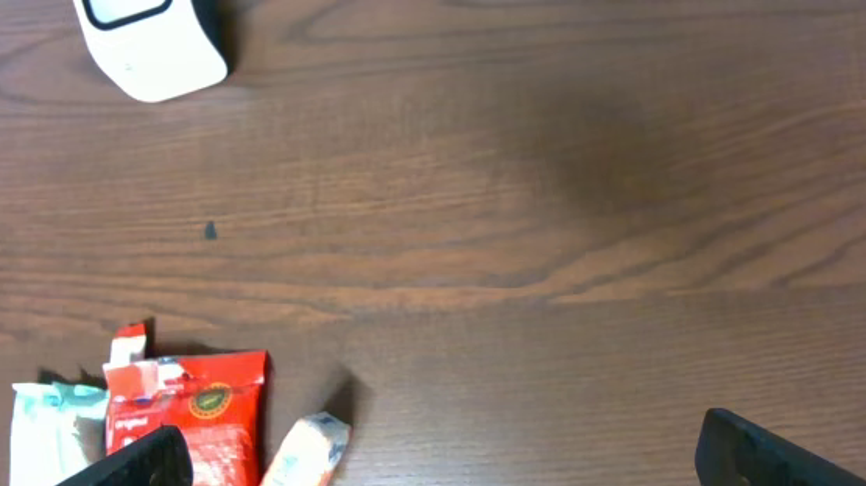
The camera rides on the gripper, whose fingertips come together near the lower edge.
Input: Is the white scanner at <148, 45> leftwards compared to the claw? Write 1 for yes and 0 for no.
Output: 1
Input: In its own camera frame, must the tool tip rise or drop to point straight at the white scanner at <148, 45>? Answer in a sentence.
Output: Nudge it up.
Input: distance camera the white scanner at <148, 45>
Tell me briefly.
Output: Looks like 38cm.
